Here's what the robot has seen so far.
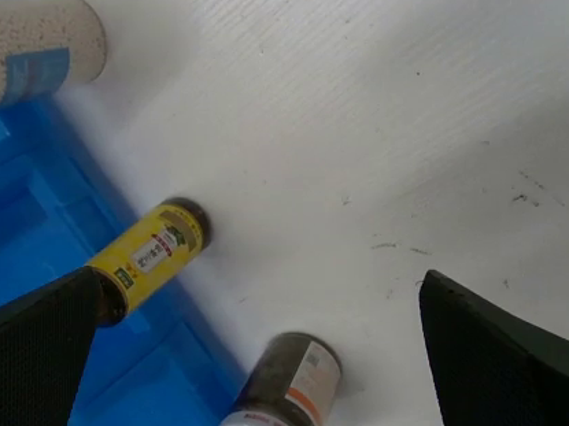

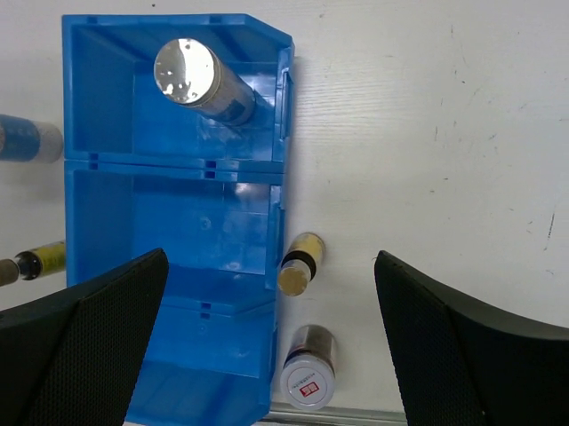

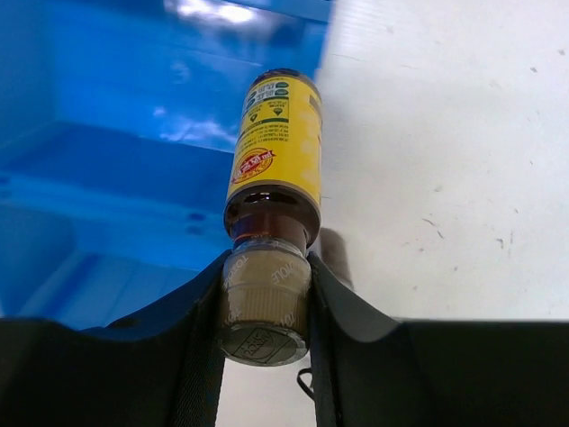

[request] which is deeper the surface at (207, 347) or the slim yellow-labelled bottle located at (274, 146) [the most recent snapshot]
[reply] the slim yellow-labelled bottle located at (274, 146)
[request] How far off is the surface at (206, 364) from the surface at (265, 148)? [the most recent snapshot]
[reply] ~3.7 inches
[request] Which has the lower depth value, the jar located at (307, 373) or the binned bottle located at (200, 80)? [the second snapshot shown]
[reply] the binned bottle
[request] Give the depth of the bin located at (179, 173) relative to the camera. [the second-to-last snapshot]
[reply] ~14.3 inches
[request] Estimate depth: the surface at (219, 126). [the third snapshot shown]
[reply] ~12.8 inches
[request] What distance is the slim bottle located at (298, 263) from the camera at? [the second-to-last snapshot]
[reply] ~12.9 inches
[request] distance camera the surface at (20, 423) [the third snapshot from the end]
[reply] ~4.1 inches
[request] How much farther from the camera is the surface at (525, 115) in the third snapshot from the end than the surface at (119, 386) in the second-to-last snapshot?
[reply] 7.0 inches
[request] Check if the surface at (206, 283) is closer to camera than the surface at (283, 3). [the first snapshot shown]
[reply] no
